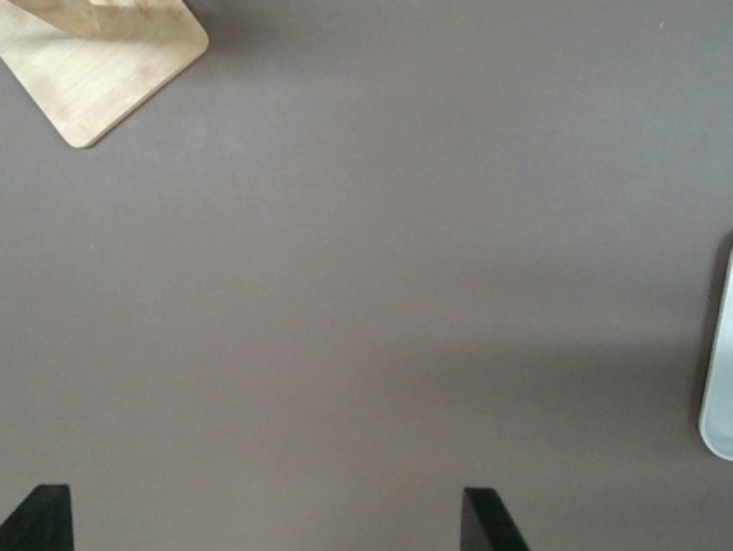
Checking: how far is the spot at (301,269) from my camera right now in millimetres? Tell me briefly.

About 611 millimetres from the camera.

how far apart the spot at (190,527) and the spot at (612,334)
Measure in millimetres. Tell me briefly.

approx 444 millimetres

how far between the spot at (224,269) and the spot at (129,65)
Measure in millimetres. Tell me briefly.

Straight line: 202 millimetres.

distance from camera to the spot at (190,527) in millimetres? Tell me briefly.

Close to 641 millimetres.

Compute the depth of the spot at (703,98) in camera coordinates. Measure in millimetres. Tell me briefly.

About 603 millimetres from the camera.

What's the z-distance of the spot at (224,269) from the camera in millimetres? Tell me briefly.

609 millimetres.

